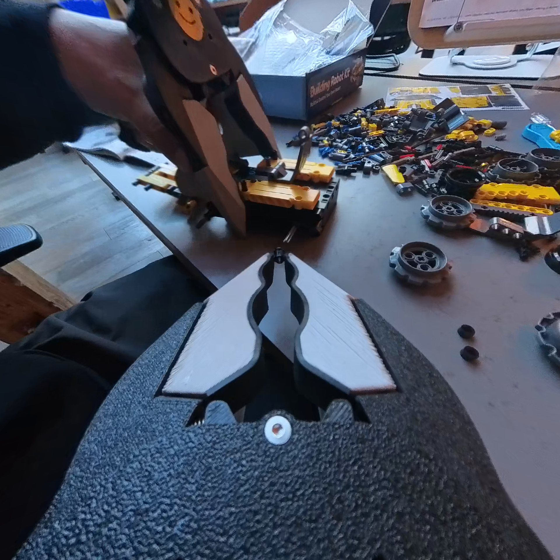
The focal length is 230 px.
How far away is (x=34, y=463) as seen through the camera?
4.88 inches

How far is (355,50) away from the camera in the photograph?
1.349 feet

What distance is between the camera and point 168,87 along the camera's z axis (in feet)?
0.48

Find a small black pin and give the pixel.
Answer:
(278, 252)

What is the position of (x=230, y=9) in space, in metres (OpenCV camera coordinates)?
(-0.532, -2.930, 2.542)

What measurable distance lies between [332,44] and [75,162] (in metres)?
2.86

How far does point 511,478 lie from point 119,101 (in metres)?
0.32

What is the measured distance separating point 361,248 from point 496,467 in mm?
144

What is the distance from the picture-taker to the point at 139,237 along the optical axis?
1.38 m

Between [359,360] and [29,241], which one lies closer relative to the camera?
[359,360]

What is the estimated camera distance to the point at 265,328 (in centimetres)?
15.7

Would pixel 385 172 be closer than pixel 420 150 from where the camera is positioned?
Yes

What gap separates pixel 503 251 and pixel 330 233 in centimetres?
13.0

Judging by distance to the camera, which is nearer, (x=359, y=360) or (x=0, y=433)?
(x=359, y=360)

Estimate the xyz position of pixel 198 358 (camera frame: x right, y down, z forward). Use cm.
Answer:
(-2.5, 2.4, 7.2)

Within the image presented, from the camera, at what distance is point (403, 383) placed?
0.216ft

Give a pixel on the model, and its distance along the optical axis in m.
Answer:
[288, 194], 0.191 m

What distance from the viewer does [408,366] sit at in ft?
0.23

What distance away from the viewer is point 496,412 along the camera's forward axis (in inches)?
4.52
